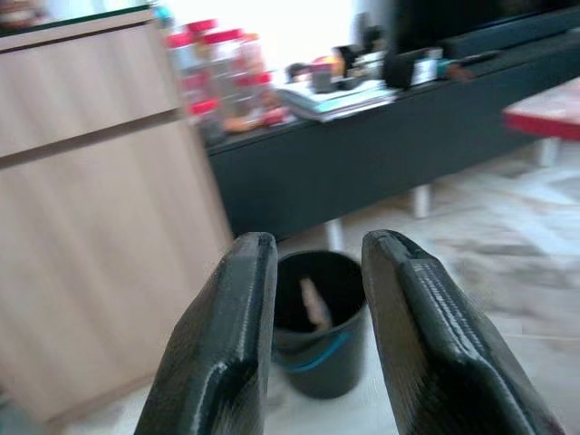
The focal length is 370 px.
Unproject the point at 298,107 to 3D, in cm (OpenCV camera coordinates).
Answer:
(1.4, -31.5, 105.7)

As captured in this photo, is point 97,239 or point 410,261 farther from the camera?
point 97,239

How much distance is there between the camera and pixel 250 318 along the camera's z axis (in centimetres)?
6.3

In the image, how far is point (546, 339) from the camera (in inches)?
36.44

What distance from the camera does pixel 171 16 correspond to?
1.093 metres

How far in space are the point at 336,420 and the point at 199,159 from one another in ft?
2.163

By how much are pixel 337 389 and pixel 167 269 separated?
482 mm

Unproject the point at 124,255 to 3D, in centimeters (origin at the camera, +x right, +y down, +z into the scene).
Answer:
(-35.8, 8.0, 78.0)

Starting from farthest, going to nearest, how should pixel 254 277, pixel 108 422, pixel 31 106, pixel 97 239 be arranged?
pixel 108 422
pixel 97 239
pixel 31 106
pixel 254 277

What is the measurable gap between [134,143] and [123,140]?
0.063 ft

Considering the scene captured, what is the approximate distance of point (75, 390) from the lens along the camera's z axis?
877 mm

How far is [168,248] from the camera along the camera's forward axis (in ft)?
2.663

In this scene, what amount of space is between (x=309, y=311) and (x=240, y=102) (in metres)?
0.579

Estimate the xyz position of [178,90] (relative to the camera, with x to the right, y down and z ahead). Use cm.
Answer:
(-21.2, -23.5, 68.1)

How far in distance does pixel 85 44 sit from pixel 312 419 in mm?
881

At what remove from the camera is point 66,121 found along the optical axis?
2.071ft

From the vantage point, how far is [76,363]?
2.788ft

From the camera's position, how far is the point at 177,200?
0.773m

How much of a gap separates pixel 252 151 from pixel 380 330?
894 mm

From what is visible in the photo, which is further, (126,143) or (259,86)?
(259,86)

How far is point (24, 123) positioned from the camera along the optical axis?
1.997 ft

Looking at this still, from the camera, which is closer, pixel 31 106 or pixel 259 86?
pixel 31 106

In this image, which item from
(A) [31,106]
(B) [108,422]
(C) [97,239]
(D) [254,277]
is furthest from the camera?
(B) [108,422]
